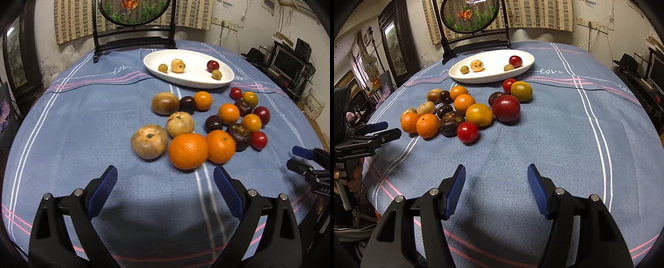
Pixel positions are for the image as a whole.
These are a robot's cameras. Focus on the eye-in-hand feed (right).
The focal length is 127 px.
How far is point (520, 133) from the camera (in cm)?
17.6
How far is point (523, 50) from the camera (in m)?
0.46
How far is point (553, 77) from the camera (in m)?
0.27
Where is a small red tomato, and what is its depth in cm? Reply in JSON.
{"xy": [467, 132], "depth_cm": 16.2}
